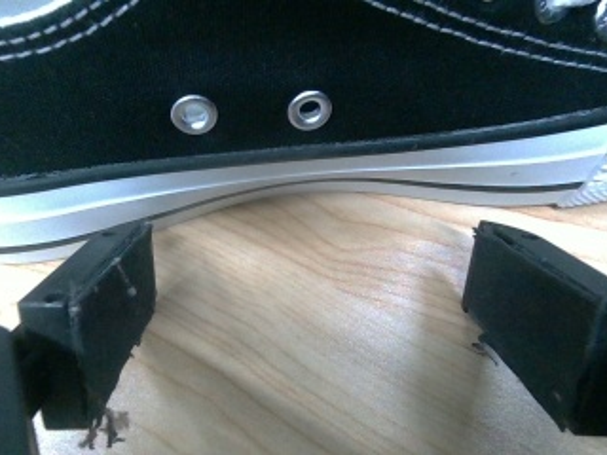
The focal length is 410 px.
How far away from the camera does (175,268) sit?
136mm

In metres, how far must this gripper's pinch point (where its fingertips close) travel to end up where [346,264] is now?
0.032

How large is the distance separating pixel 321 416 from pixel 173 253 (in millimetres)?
70

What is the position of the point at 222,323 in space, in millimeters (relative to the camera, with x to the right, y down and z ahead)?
(-26, 31, 130)

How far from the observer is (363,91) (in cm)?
9.1

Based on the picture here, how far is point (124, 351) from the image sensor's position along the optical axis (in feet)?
0.259

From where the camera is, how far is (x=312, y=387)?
0.413 ft

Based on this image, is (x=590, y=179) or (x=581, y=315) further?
(x=590, y=179)

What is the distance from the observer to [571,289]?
2.89 inches

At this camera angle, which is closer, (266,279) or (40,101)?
(40,101)

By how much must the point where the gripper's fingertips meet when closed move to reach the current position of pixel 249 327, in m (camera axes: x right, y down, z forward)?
(-0.017, 0.023, 0.018)

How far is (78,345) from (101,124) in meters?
0.050

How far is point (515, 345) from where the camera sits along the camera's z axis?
0.088 metres

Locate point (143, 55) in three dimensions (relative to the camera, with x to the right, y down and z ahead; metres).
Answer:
(-0.031, -0.034, 0.078)

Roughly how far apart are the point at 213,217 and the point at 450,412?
0.099 metres

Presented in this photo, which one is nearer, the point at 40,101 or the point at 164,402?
the point at 40,101

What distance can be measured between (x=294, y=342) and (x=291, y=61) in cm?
8.4

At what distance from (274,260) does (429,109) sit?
0.068 metres

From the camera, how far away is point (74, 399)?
0.216 ft

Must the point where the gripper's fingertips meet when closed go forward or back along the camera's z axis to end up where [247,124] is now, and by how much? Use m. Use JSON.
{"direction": "back", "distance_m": 0.020}

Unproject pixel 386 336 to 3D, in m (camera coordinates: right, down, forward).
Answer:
(0.026, 0.035, 0.133)

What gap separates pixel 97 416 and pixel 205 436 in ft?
0.188

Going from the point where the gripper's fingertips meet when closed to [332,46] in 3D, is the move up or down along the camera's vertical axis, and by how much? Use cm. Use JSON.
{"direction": "up", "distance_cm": 4.4}

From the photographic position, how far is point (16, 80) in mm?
78

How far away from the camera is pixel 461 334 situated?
13.5 centimetres
